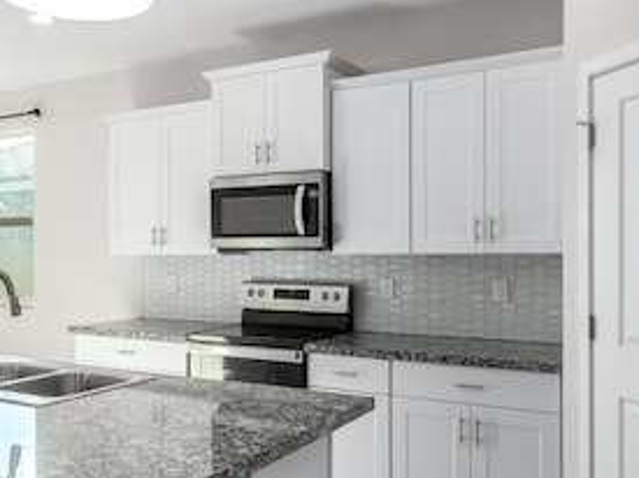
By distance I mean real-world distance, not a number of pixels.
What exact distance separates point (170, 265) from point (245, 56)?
4.81 feet

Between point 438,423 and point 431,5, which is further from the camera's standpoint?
point 431,5

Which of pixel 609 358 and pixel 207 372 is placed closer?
pixel 609 358

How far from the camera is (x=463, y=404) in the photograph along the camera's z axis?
3091 millimetres

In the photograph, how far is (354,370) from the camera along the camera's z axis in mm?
3316

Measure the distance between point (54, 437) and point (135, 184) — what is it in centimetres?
294

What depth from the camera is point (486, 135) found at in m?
3.31

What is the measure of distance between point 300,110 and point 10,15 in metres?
1.70

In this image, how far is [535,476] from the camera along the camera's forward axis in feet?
9.69

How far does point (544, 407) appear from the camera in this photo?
2.95m

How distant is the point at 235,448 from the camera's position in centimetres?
152

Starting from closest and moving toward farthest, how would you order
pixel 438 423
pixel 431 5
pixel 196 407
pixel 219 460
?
pixel 219 460, pixel 196 407, pixel 438 423, pixel 431 5

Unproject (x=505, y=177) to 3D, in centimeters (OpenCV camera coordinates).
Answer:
(84, -28, 328)

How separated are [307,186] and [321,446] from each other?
1798mm

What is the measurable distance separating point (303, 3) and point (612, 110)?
70.7 inches

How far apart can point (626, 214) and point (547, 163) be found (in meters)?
0.73

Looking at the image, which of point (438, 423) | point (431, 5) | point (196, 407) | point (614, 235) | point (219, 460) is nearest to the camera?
point (219, 460)

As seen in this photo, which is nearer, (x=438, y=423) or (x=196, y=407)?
(x=196, y=407)

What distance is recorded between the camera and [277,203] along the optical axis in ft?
12.2

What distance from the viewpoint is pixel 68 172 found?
200 inches

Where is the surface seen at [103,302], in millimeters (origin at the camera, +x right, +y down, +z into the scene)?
(-1594, 469, 4928)

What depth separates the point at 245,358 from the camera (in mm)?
3556

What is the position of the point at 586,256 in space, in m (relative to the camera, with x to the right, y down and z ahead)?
(0.98, 0.07, 2.67)
